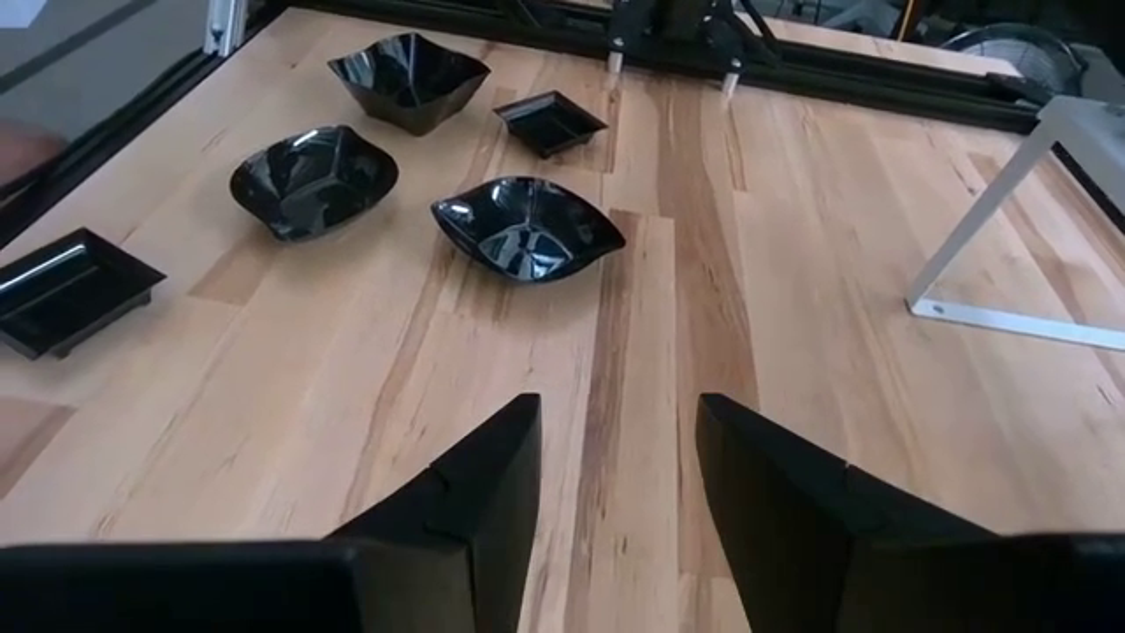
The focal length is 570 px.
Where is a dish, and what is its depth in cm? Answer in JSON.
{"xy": [322, 174], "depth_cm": 35.6}
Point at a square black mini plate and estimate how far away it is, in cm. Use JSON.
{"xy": [79, 282], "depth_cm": 27.8}
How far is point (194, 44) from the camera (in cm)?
46.0
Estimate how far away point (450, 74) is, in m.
0.432
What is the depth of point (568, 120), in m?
0.438
